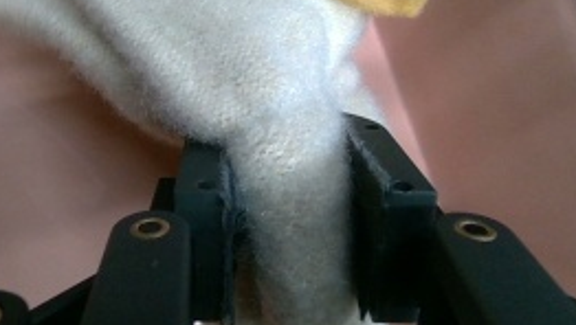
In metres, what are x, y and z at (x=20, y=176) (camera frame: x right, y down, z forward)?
(-0.081, 0.005, 0.139)

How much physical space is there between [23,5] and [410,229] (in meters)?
0.08

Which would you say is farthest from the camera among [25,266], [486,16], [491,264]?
[486,16]

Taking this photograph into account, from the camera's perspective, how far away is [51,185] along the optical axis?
14.3cm

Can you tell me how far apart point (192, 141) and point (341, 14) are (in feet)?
0.12

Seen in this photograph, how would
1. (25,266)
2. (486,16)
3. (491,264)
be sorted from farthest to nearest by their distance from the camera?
(486,16), (25,266), (491,264)

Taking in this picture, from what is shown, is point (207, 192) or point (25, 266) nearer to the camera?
point (207, 192)

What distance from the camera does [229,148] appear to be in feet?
0.28

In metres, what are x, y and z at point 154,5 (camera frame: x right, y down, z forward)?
(-0.024, -0.028, 0.082)

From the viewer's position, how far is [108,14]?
0.08 metres

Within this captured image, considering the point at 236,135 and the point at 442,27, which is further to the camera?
the point at 442,27

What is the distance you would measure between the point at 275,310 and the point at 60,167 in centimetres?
9.2

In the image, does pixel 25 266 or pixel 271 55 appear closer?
pixel 271 55

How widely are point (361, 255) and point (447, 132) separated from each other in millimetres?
122

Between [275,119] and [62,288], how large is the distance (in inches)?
3.94

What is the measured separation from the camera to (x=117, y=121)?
0.503 feet

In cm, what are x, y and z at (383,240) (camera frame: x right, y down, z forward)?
(1.5, 1.2, 7.8)

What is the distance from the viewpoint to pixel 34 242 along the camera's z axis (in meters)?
0.14

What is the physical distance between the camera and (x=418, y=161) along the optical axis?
0.680 ft

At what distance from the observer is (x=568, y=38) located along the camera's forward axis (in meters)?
0.15

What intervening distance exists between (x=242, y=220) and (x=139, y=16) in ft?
0.14

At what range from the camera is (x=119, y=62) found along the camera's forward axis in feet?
0.28

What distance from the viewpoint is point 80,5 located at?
3.30 inches
